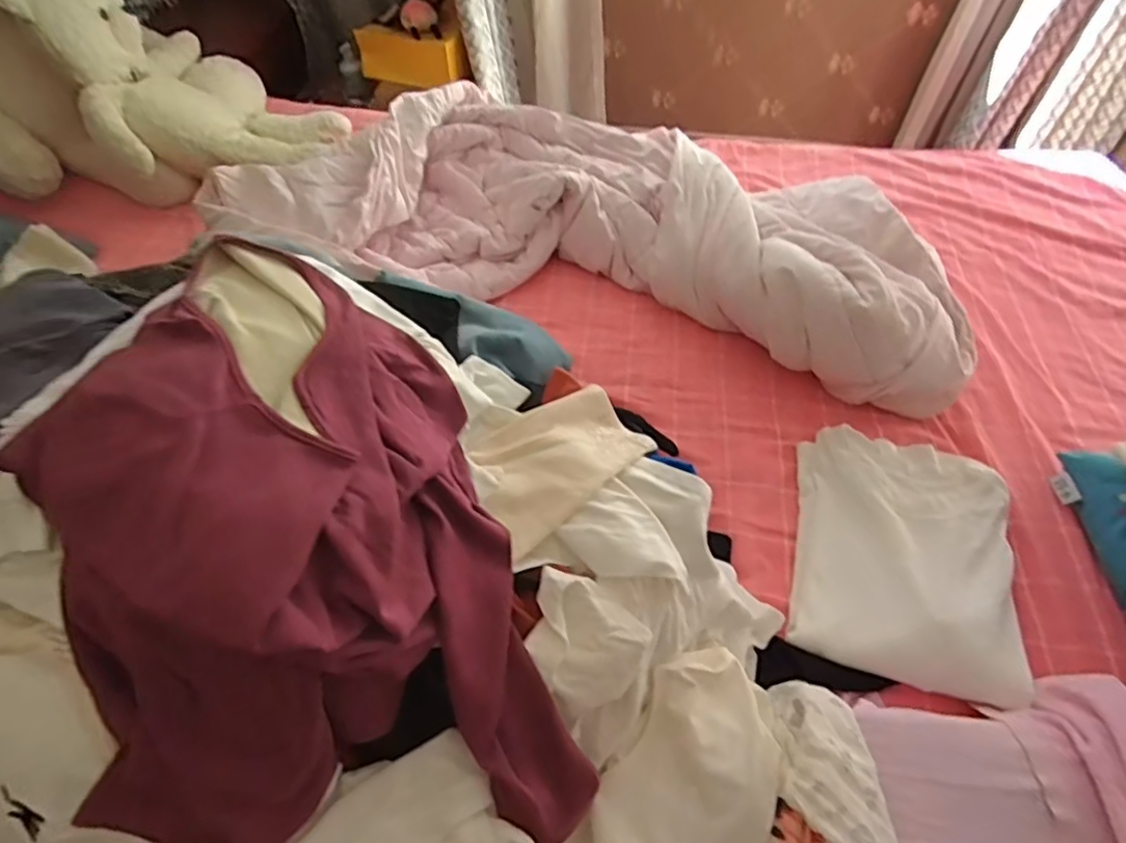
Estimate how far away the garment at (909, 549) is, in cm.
77.2
